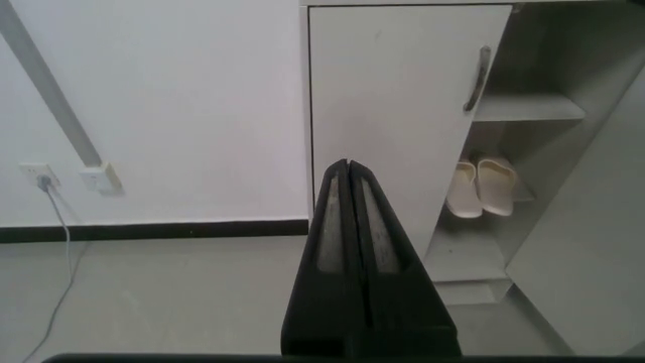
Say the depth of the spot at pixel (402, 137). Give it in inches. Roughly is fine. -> 19 in, roughly.
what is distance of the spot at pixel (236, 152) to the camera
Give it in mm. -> Roughly 793 mm from the viewpoint.
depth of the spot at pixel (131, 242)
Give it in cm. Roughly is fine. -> The depth is 98 cm.
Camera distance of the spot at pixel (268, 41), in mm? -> Maybe 622 mm.
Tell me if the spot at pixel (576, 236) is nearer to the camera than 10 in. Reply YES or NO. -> NO
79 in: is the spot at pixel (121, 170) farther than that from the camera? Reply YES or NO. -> NO
